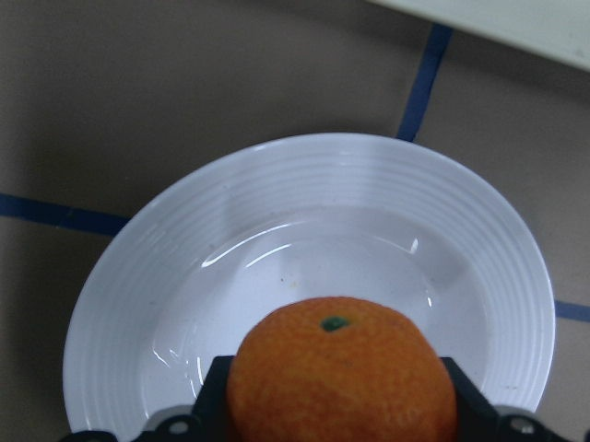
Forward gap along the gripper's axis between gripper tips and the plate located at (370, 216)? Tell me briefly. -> Something like 35 mm.
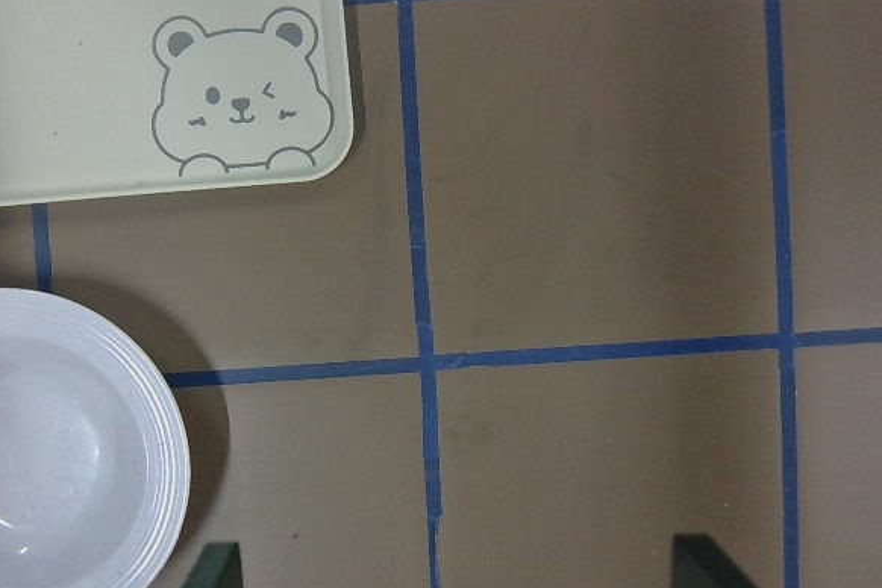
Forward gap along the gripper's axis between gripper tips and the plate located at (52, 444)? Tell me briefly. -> Something like 295 mm.
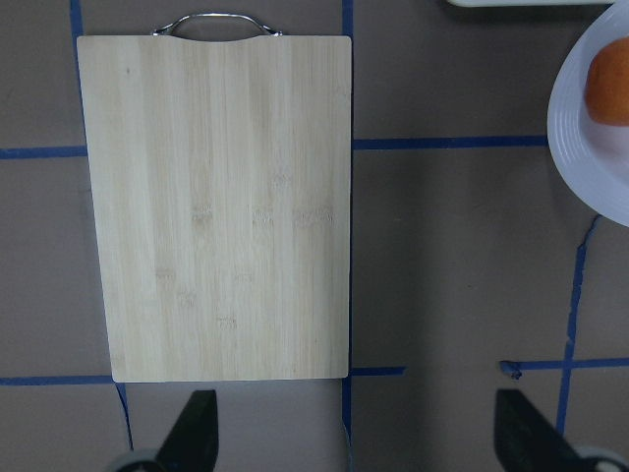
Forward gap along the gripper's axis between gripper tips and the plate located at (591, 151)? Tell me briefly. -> Something like 292 mm.
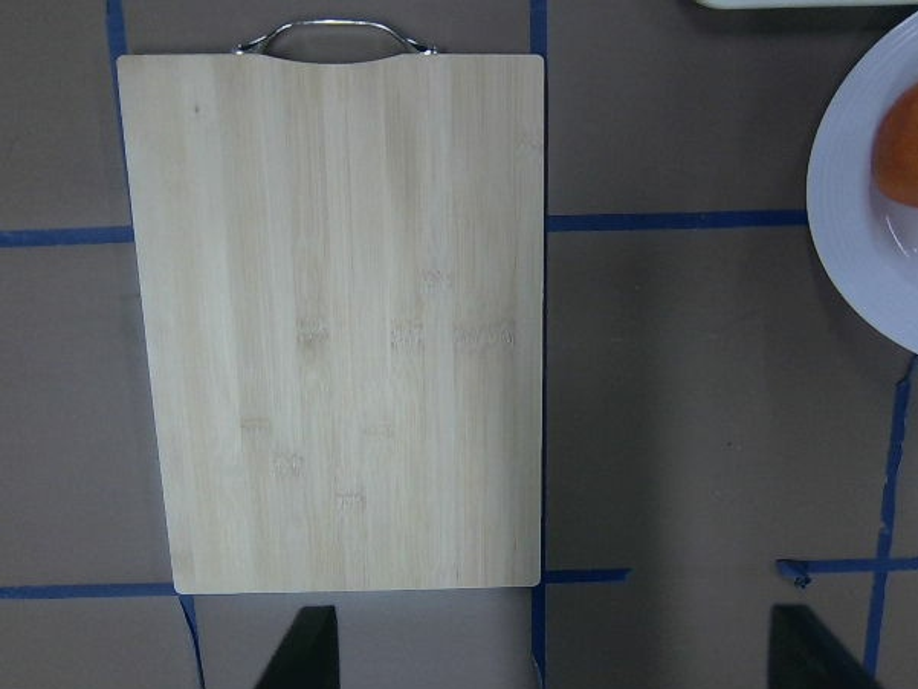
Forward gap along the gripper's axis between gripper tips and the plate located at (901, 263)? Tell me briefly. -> Something like 295 mm.
